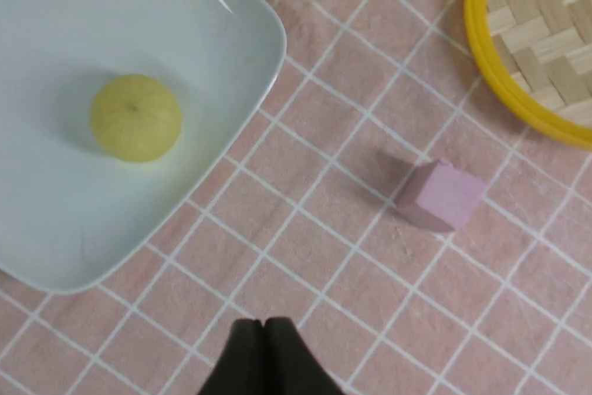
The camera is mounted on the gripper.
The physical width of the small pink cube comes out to 45 millimetres.
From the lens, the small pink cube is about 332 millimetres away.
